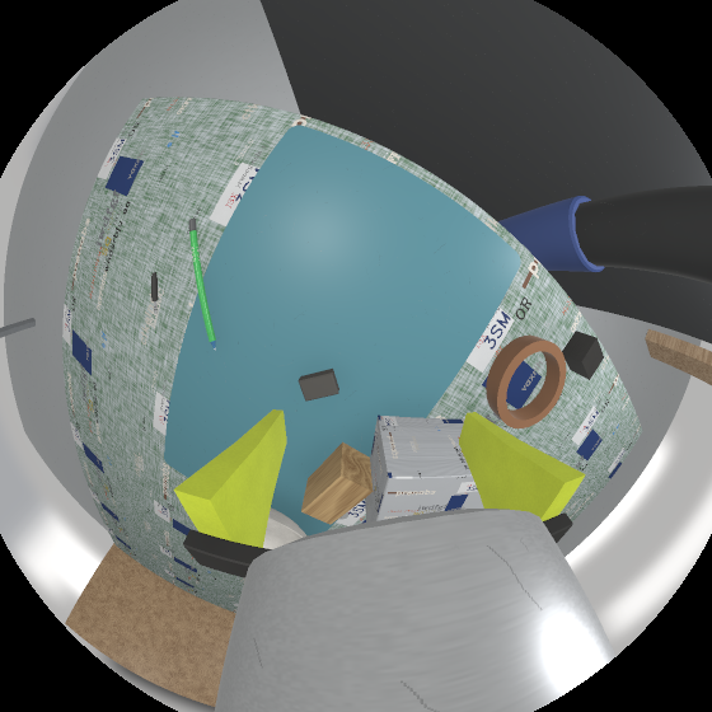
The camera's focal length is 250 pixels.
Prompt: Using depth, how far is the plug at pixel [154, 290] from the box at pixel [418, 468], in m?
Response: 0.294 metres

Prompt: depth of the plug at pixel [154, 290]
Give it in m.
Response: 0.189 metres

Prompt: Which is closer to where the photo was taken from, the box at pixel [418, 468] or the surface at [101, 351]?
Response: The box at pixel [418, 468]

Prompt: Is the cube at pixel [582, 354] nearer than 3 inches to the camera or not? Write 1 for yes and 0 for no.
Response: 0

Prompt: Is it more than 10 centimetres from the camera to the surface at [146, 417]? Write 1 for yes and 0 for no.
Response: 1

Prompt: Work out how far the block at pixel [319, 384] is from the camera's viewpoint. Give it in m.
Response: 0.210 metres

